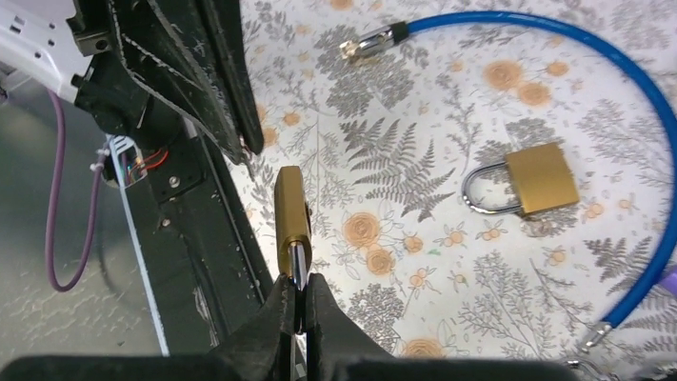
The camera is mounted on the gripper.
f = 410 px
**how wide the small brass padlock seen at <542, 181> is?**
Approximately 0.064m.

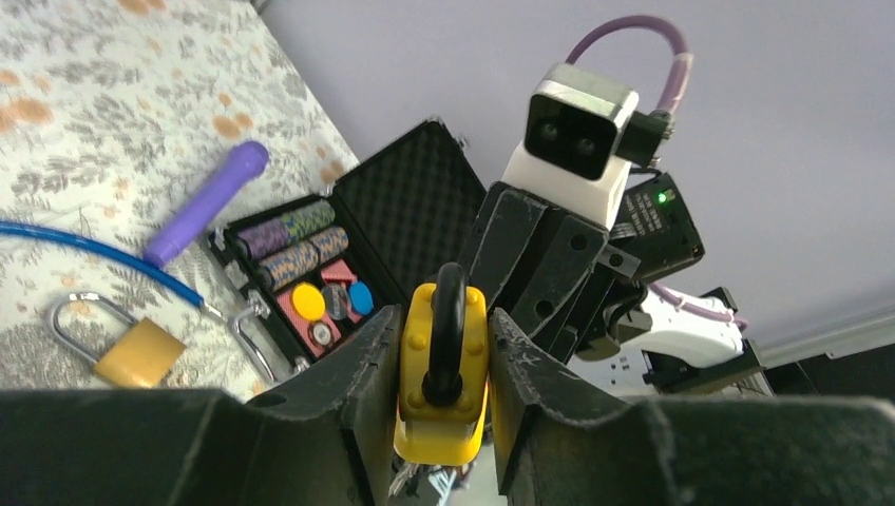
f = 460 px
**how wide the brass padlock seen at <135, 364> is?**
Approximately 0.056m.

